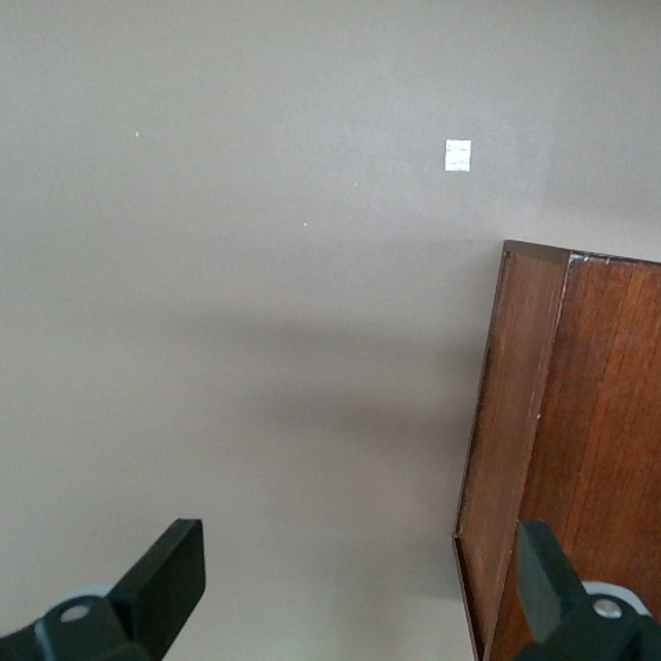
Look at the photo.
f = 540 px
Estimate how far the dark wooden box at <653, 420> sits to the left or right of the gripper tips.
(A) right: 187 millimeters
(B) left: 187 millimeters
A
How far must the jaws travel forward to reach the level of the dark wooden box at <653, 420>?
(A) 200 millimeters
(B) 499 millimeters
(C) 316 millimeters
A
